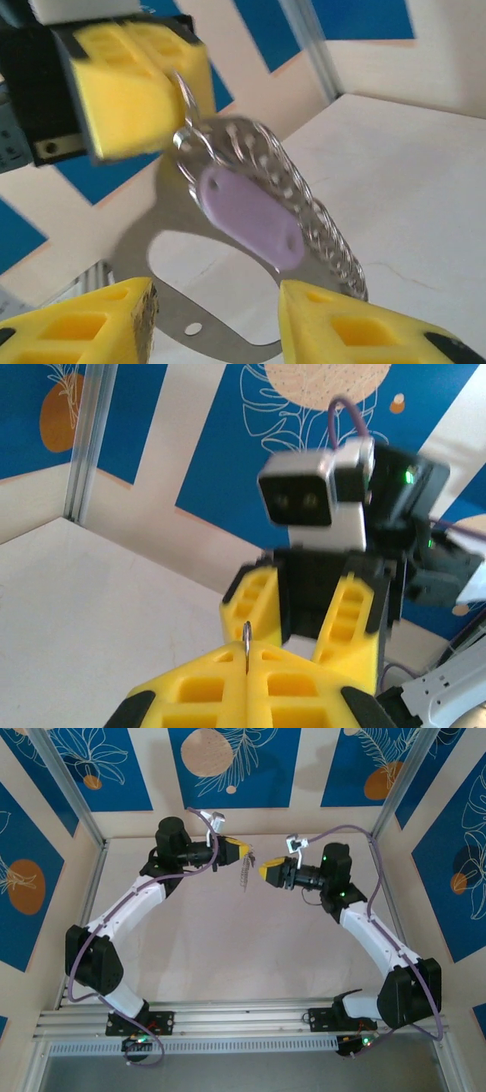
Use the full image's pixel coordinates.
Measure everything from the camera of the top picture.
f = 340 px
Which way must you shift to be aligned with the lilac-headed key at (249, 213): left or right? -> Going by the photo, right.
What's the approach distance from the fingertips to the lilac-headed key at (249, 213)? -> That'd be 0.025 m.
